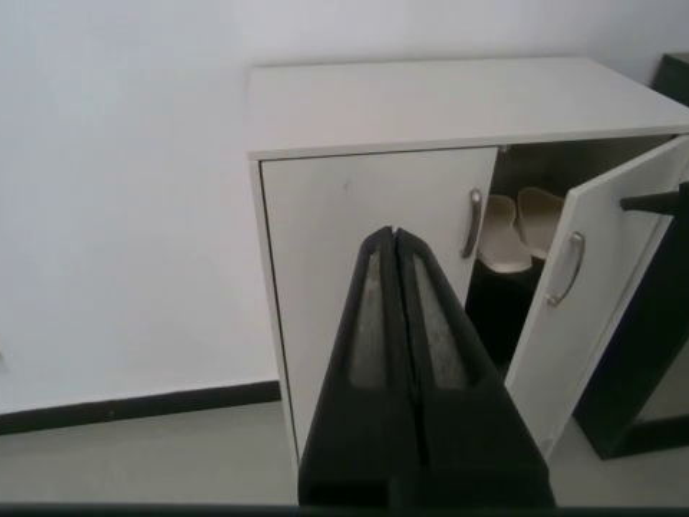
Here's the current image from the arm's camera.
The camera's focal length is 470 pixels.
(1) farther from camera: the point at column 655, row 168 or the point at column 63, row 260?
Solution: The point at column 63, row 260.
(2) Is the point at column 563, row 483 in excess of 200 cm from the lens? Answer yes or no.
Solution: No.
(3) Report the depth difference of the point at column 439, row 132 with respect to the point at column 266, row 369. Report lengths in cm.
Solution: -60.5 cm.
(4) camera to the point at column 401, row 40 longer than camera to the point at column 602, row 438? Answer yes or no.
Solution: No.
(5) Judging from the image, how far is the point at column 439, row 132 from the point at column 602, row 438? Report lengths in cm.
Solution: 89.9 cm.
